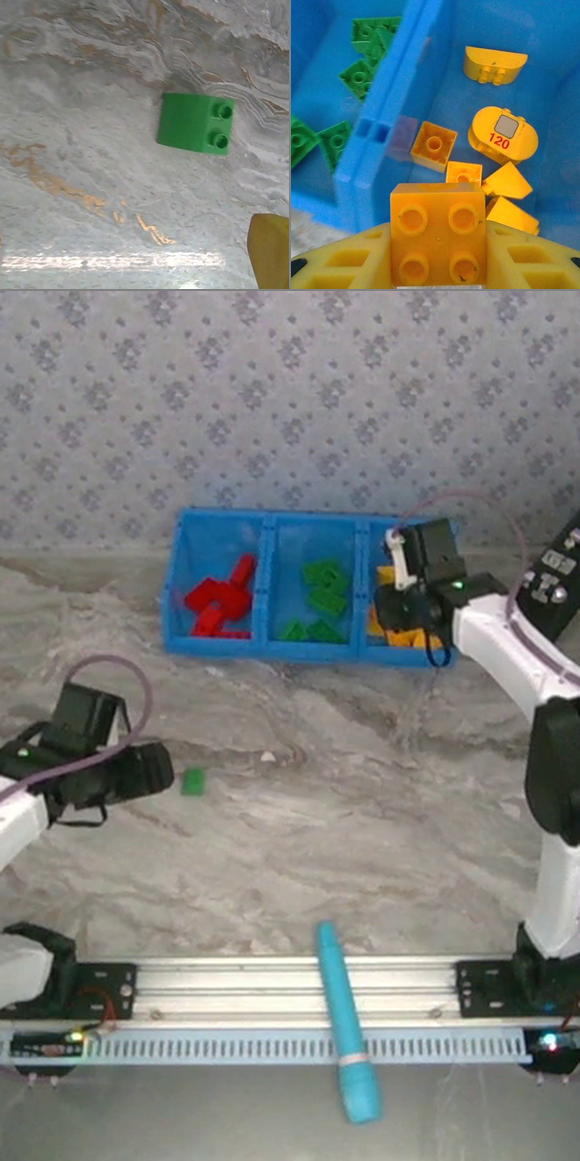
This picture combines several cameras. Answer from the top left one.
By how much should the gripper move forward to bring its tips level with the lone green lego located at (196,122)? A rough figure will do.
Around 9 centimetres forward.
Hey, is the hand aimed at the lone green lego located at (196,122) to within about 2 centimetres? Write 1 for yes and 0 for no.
0
